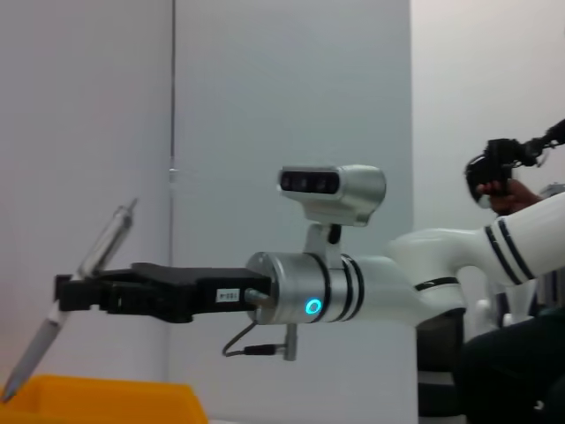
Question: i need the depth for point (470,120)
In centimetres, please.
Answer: Along the camera's viewing axis, point (470,120) is 276.5 cm out.

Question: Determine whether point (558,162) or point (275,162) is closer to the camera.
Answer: Of point (558,162) and point (275,162), the camera is closer to point (275,162).

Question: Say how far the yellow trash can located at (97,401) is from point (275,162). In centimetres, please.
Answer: The Euclidean distance from the yellow trash can located at (97,401) to point (275,162) measures 45.1 cm.

